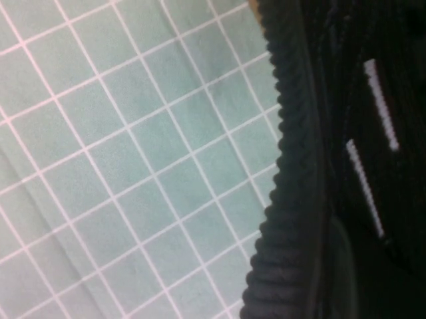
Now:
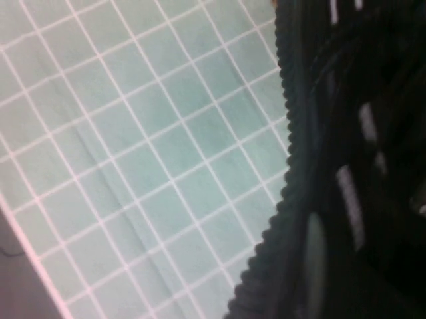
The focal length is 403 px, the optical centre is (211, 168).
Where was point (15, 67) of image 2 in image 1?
out of view
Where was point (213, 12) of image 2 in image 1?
out of view
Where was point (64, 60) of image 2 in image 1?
out of view
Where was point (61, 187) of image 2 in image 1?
out of view
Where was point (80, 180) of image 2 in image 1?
out of view
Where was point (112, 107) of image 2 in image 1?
out of view
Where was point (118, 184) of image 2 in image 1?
out of view
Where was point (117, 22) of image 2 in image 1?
out of view
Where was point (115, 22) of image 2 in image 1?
out of view
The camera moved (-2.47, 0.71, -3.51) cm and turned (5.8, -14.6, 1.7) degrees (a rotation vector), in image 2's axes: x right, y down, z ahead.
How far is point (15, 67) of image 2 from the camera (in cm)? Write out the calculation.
Match in image 1: out of view, so can't triangulate
Estimated depth ≈ 44.2 cm
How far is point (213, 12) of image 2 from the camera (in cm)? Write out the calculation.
Match in image 1: out of view, so can't triangulate
Estimated depth ≈ 47.0 cm
